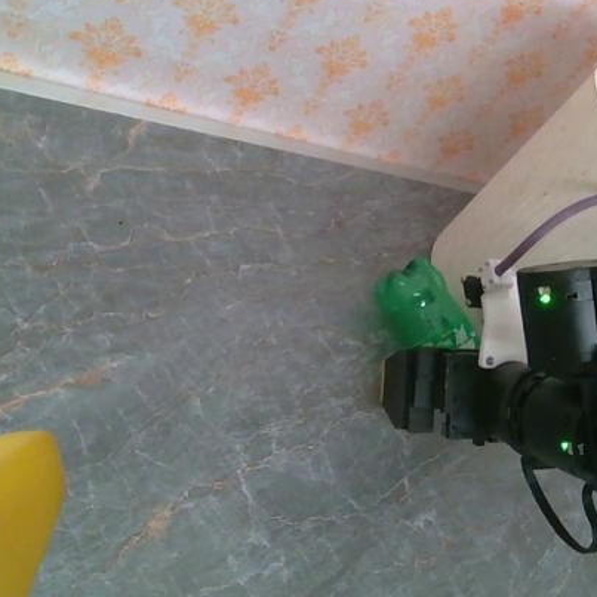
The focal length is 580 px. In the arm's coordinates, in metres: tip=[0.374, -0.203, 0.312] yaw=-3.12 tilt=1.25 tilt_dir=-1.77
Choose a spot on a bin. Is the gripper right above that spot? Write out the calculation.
Bin: at (565, 197)
Going straight down, the gripper lands: below the image
Error right in the image ≈ 0.277 m
Error up in the image ≈ 0.305 m
Image right, in the arm's axes = (cos(yaw), sin(yaw)) = (cos(-3.12), sin(-3.12)) = (-1.000, -0.022)
Image up, in the arm's axes = (-sin(yaw), cos(yaw)) = (0.022, -1.000)
Move = error right * image right + error up * image up = 0.277 * (-1.000, -0.022) + 0.305 * (0.022, -1.000) = (-0.270, -0.311) m
Target = tip + move = (0.374, -0.203) + (-0.270, -0.311) = (0.104, -0.514) m
Length of the move = sqrt((-0.270)^2 + (-0.311)^2) = 0.412 m
Lined up (within 0.02 m)? 0.412 >= 0.02, so no
